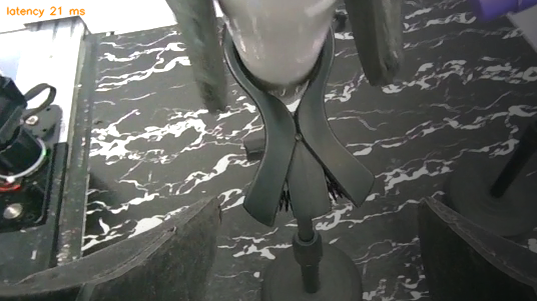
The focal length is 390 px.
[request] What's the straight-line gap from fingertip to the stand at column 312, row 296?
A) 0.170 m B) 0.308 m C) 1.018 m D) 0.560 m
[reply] B
